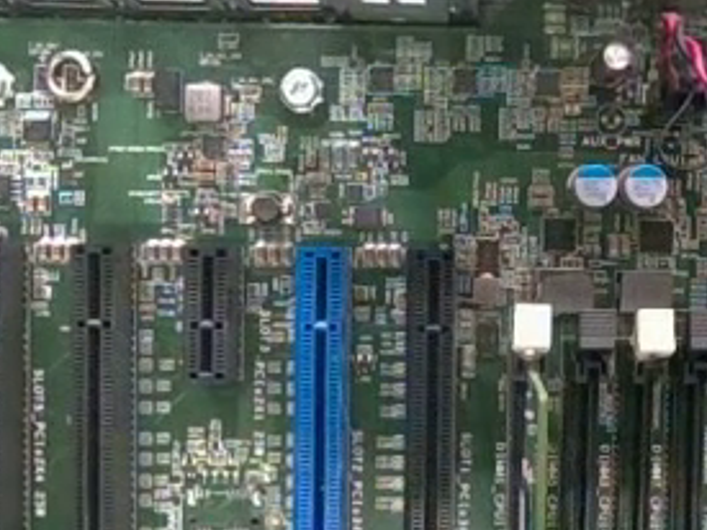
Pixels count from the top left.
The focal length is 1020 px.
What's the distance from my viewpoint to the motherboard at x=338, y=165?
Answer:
Depth: 196 millimetres.
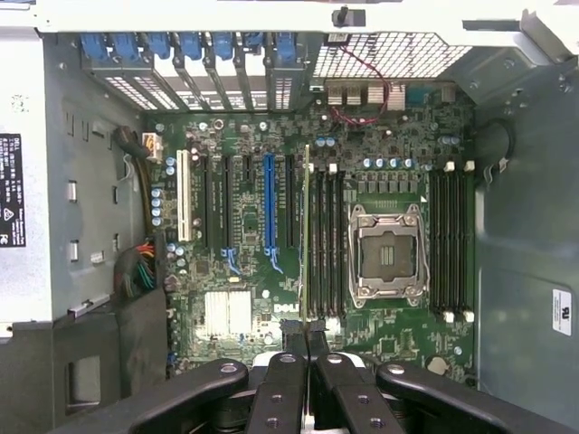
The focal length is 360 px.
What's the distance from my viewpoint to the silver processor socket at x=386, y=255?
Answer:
Depth: 354 millimetres.
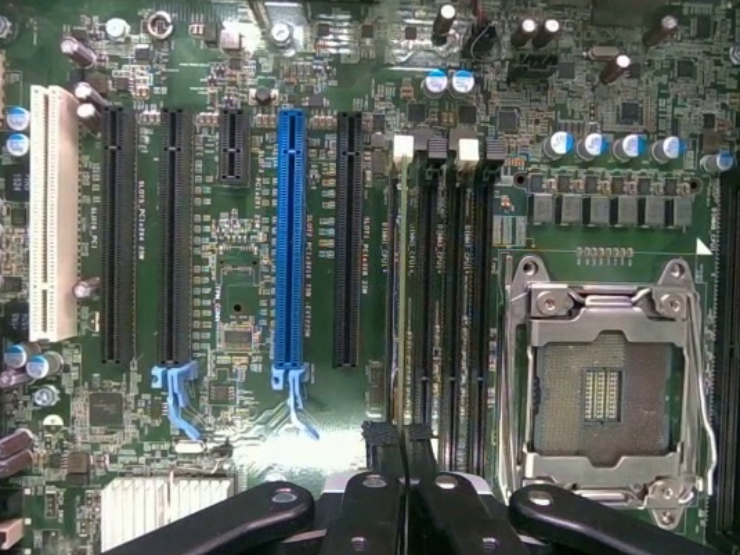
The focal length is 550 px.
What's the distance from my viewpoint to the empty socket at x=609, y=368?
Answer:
Depth: 200 millimetres.
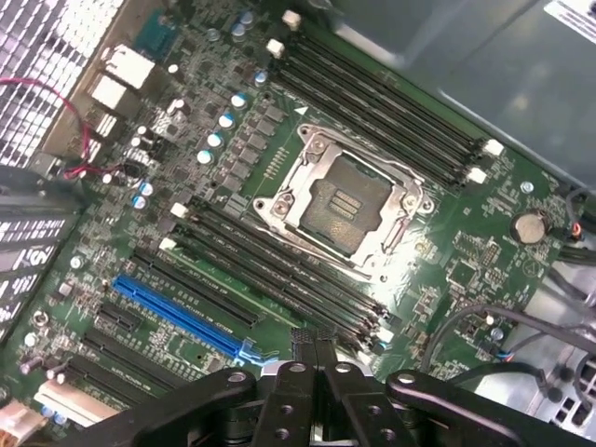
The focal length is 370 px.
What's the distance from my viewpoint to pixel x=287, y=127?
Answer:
Depth: 238 millimetres.
